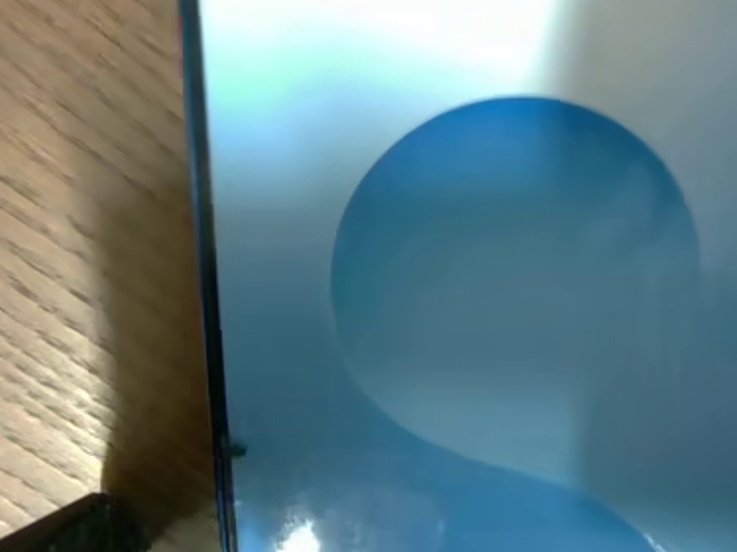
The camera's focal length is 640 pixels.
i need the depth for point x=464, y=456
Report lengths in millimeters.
About 89 mm from the camera.
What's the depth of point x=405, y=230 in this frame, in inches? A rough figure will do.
Estimated at 3 in.
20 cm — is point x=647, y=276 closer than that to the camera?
yes
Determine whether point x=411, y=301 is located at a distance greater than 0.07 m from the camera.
yes
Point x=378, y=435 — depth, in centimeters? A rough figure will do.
The depth is 9 cm.
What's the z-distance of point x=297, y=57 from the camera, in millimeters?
That's 79 mm.
